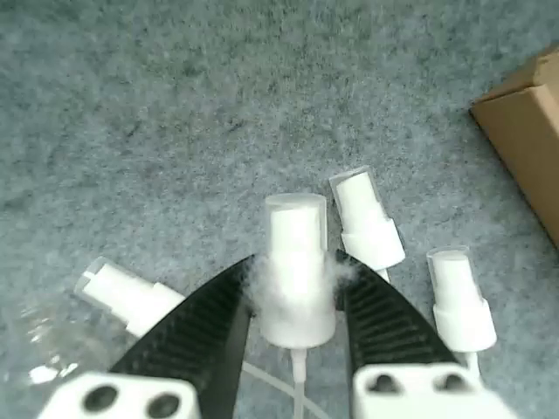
ok so the point at (47, 321) and the point at (410, 379), which one is further away from the camera in this shot
Answer:
Of the point at (47, 321) and the point at (410, 379), the one sitting further away is the point at (47, 321).
Depth of the point at (471, 190) minus depth of the point at (552, 64)? Roughly is fine.
Answer:
Compared with the point at (552, 64), the point at (471, 190) is farther from the lens by 4 centimeters.
Pick the nearer of the point at (390, 360) and the point at (57, 357).
Answer:
Between the point at (390, 360) and the point at (57, 357), the one more in the foreground is the point at (390, 360).
Where along the depth axis is the point at (220, 57), counting from the camera? Roughly is fine.
Answer:
The point at (220, 57) sits 16 centimeters from the camera.
How far does the point at (47, 321) sit from the point at (220, 57)? Roughly is fine.
Answer:
A straight line from the point at (220, 57) to the point at (47, 321) would be 13 centimeters long.
Estimate, in the real 3D scene, the distance from the point at (552, 64) to the point at (471, 190). Roughly is fine.
Answer:
The vector from the point at (552, 64) to the point at (471, 190) has a length of 6 centimeters.
